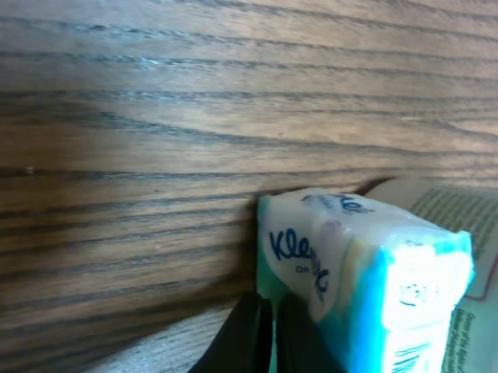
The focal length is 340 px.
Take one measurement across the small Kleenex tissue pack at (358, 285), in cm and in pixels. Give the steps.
Actual size ≈ 5.1 cm
Opposite edges: (258, 252), (448, 316)
Apparent size = √((448 − 258)² + (316 − 252)²) = 200 px
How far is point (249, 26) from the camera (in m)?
0.090
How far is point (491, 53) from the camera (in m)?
0.153
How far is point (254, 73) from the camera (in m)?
0.094
